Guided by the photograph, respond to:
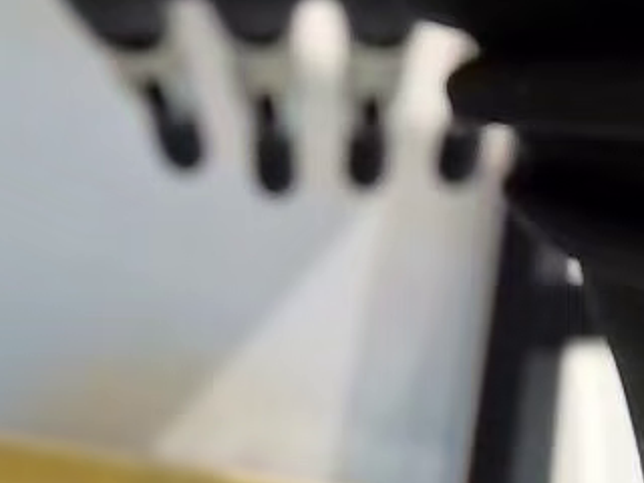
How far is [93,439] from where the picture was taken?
212 millimetres

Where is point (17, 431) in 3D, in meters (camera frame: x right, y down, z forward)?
(-0.094, 0.059, 0.198)

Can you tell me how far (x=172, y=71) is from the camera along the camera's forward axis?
0.15 metres

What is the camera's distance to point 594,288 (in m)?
0.09

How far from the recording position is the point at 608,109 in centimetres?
5.9

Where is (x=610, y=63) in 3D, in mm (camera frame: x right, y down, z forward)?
(27, -16, 58)

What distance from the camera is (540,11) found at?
0.06 m

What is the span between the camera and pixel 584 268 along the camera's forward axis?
8.2 cm

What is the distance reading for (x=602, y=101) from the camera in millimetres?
59

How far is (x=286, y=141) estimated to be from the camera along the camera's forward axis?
217 mm

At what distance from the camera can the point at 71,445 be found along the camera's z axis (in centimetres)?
20.3

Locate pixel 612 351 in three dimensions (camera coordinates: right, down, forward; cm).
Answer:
(4.3, 1.6, 9.0)
